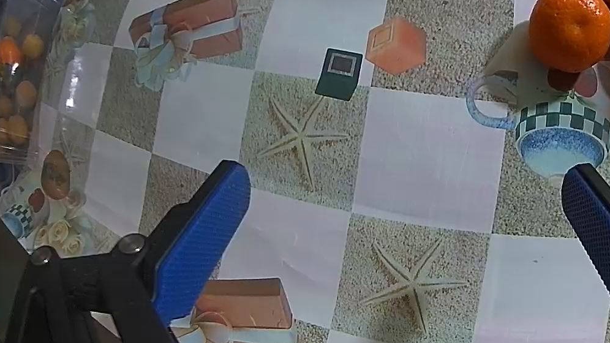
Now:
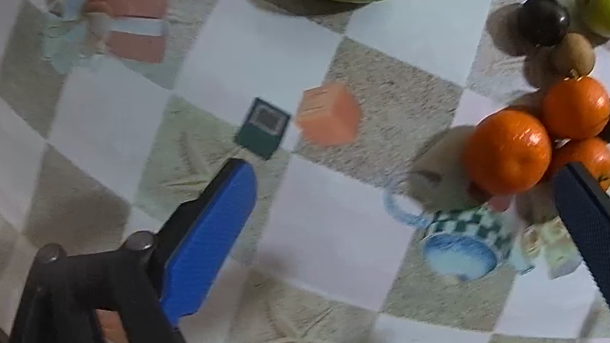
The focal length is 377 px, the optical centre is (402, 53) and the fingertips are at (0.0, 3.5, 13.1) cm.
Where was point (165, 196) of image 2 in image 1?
[262, 164]
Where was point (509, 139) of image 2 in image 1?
[560, 5]
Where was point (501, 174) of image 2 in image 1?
[564, 41]
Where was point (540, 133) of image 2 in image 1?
out of view
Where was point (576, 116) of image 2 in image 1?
out of view
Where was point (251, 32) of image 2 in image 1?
[312, 0]
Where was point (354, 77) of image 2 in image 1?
[410, 8]
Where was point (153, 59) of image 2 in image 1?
[233, 49]
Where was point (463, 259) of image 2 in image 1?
[565, 155]
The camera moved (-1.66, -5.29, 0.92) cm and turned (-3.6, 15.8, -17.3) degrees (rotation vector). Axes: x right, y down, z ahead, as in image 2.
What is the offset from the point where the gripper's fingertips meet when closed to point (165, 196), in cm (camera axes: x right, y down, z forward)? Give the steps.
In image 1: (262, 164)
Lens distortion: too large to triangulate
Depth by eye: about 14.5 cm
Right of the camera: about -11.4 cm
Down from the camera: about 6.9 cm
From the fingertips = (right, down, depth) - fingertips = (-11.4, 6.9, 14.5) - (0.0, 3.5, 13.1) = (-11.4, 3.4, 1.4) cm
If I closed now, would that point be between the fingertips? no
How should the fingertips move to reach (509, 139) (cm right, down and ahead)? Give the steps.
In image 1: (560, 5)
Lens distortion: small
Corrected for the turn = (560, 5) rotated by (3.6, -15.8, 17.3) degrees = (460, 16)
Parallax in y = 16 - 139 = -123 px
Pixels from centre = 16 - 53 = -37 px
Depth = (focal length * move down - pixels from centre * move ahead) / parallax = (377 * (-5.29) - (-37) * 0.92) / (-123) = (-1994.33 - (-34.04)) / (-123) = -1960.29 / (-123) = 15.9 cm
Right of the camera: about 4.7 cm
Down from the camera: about 3.8 cm
From the fingertips = (right, down, depth) - fingertips = (4.7, 3.8, 15.9) - (0.0, 3.5, 13.1) = (4.7, 0.3, 2.8) cm
If I closed now, would that point be between the fingertips? no
